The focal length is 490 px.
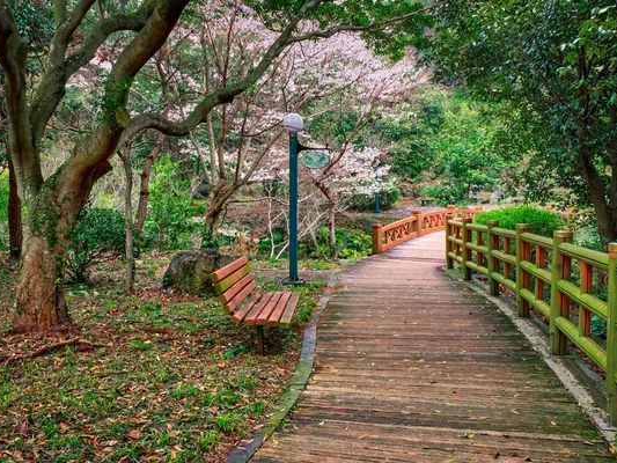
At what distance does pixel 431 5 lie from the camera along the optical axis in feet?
29.0

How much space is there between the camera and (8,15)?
4627mm

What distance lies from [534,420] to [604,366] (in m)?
0.67

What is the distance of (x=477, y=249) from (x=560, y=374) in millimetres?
4165

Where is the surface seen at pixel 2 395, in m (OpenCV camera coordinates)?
(-2.24, 1.20, 3.61)

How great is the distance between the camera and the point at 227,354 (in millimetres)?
4949

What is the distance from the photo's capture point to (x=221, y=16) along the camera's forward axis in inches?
384

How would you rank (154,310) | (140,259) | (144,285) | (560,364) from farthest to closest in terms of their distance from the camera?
(140,259) > (144,285) > (154,310) > (560,364)

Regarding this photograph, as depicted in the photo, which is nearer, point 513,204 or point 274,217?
point 274,217

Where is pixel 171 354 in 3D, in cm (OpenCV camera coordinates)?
(-134, 121, 483)

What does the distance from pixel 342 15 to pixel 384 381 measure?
699 cm

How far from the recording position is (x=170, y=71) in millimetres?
11214

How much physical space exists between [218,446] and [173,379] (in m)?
1.16

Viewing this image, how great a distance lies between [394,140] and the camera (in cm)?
2337

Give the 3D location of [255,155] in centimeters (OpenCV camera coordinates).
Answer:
(-173, -247, 1595)

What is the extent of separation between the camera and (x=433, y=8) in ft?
27.2

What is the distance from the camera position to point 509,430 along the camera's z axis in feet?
10.9

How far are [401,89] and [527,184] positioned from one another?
513cm

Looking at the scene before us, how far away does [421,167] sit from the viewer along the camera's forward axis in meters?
24.9

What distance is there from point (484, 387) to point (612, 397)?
102 centimetres

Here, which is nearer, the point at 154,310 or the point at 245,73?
the point at 154,310

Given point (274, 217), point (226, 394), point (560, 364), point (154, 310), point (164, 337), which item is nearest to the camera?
point (226, 394)

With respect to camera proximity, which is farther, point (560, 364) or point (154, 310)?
point (154, 310)
